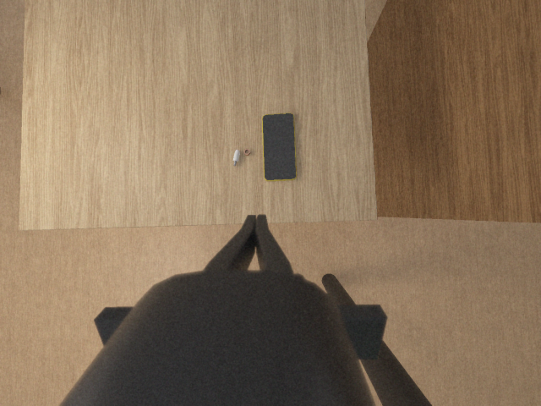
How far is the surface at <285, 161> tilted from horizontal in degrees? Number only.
0
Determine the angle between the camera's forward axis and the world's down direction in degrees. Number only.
5
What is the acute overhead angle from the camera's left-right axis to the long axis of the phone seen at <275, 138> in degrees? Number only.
88
